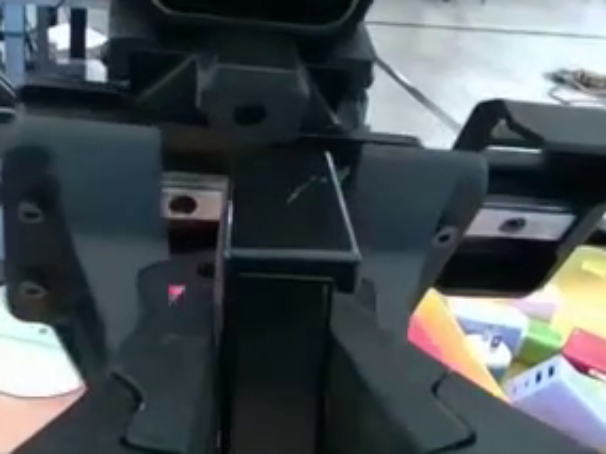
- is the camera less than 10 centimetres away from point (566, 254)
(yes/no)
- no
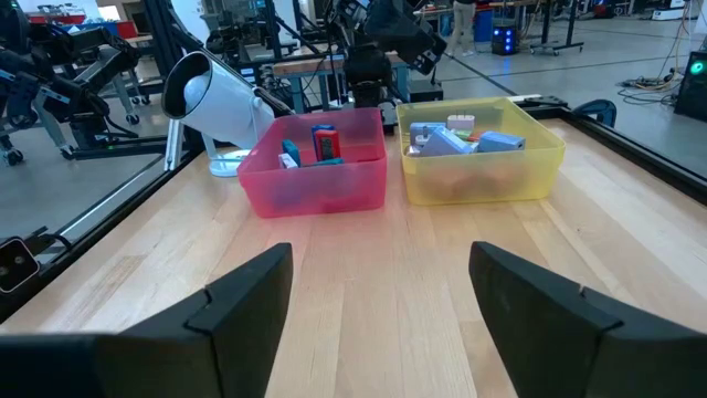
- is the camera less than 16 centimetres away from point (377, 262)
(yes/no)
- no
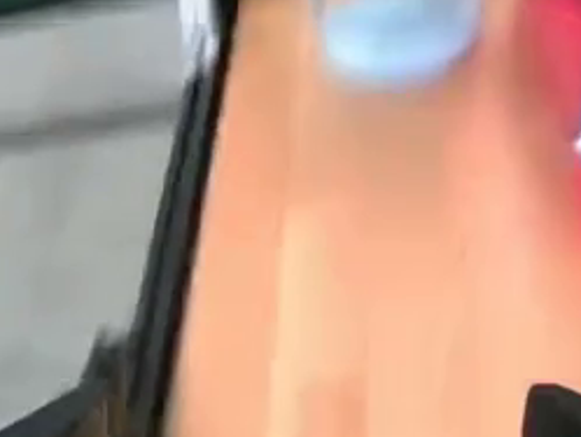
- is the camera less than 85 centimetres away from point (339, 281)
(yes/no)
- yes
